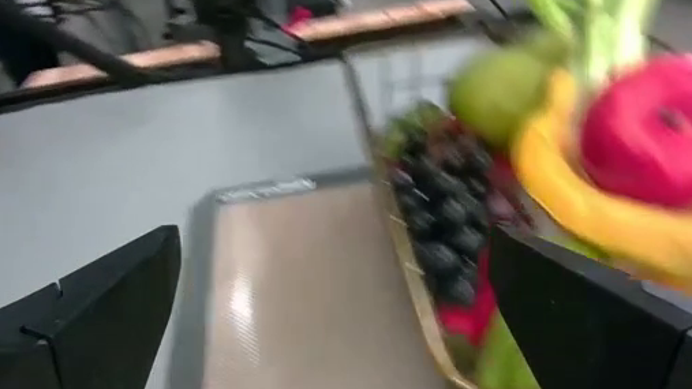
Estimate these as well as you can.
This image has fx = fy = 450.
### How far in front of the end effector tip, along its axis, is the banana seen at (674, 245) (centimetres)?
7.7 centimetres

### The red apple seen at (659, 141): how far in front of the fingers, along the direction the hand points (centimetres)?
10.8 centimetres

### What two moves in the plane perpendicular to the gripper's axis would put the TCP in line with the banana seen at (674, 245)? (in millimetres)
right 156 millimetres, then down 43 millimetres

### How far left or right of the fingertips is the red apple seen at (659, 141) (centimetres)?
right 16.2 centimetres

